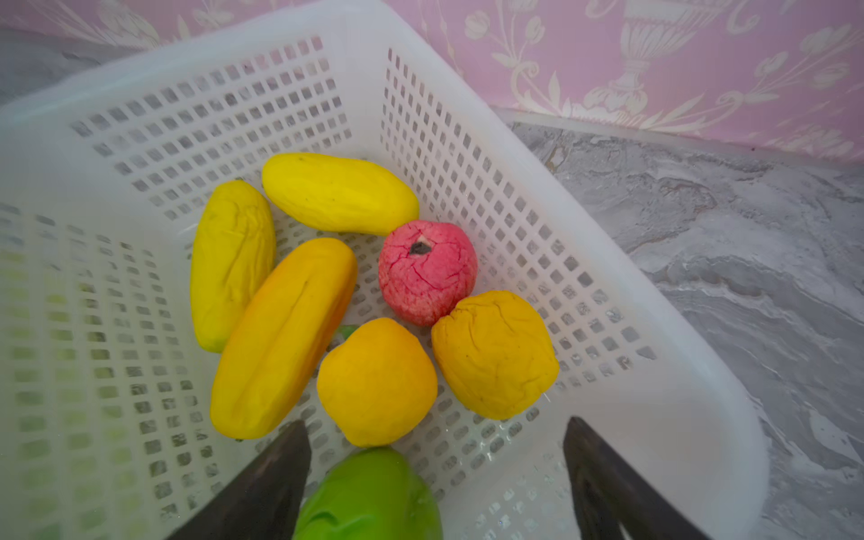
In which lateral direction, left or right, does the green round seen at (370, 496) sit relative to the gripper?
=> left
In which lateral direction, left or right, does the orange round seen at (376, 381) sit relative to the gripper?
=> left
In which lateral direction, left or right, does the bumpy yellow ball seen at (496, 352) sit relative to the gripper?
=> right
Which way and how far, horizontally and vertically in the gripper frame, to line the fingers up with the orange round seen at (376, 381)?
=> left 2.9 centimetres, down 3.6 centimetres
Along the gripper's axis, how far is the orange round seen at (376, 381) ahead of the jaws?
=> 5.5 centimetres
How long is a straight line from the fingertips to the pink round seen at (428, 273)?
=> 9.9 centimetres
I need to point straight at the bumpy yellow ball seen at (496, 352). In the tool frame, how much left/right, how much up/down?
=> right 3.4 centimetres, down 2.3 centimetres
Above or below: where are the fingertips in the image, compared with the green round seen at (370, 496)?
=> above
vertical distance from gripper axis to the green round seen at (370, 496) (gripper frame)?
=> down 6.2 centimetres
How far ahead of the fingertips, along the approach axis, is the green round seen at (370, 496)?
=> 1.6 centimetres
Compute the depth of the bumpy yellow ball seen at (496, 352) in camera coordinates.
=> 15.9 centimetres
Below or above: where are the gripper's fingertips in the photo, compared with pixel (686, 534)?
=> above
